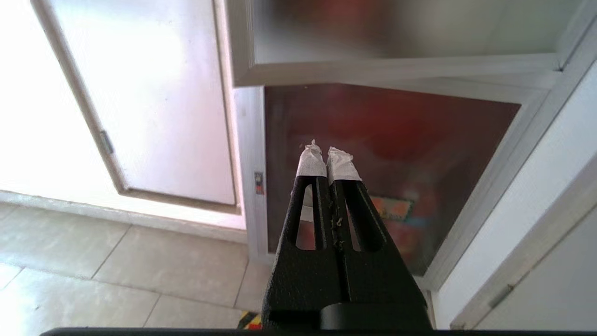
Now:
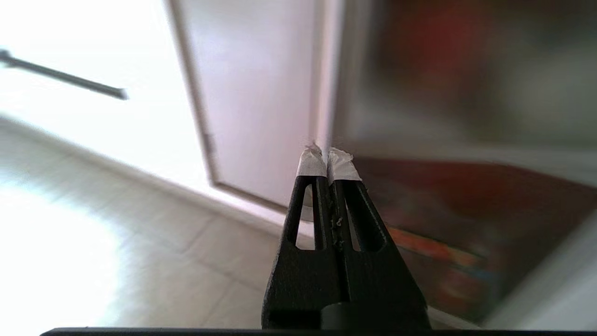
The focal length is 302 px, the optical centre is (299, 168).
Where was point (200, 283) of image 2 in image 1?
[118, 308]
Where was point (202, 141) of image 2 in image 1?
[97, 140]
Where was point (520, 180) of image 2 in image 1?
[436, 109]
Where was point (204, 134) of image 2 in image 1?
[98, 131]
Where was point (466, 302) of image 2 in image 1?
[406, 254]
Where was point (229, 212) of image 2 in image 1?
[146, 222]
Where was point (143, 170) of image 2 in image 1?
[26, 192]
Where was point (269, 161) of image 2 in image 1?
[183, 151]
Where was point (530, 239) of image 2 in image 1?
[452, 170]
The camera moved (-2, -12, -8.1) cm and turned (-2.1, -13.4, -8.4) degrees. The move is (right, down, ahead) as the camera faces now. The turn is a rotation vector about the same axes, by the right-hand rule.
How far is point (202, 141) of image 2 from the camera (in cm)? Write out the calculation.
Match in image 1: (97, 140)
Lens distortion: small
Corrected for the turn = (97, 140) rotated by (2.1, 13.4, 8.4) degrees = (192, 111)
Parallax in y = 111 - 141 = -30 px
Pixels from centre = 111 - 168 = -57 px
Depth = (focal length × move down - pixels from centre × move ahead) / parallax = (302 × (-12) - (-57) × (-8.1)) / (-30) = (-3624 - 461.7) / (-30) = -4085.7 / (-30) = 136.2 cm
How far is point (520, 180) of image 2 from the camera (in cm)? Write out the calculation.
Match in image 1: (436, 109)
Lens distortion: small
Corrected for the turn = (436, 109) rotated by (2.1, 13.4, 8.4) degrees = (544, 117)
Parallax in y = 117 - 180 = -63 px
Pixels from centre = 117 - 168 = -51 px
Depth = (focal length × move down - pixels from centre × move ahead) / parallax = (302 × (-12) - (-51) × (-8.1)) / (-63) = (-3624 - 413.1) / (-63) = -4037.1 / (-63) = 64.1 cm
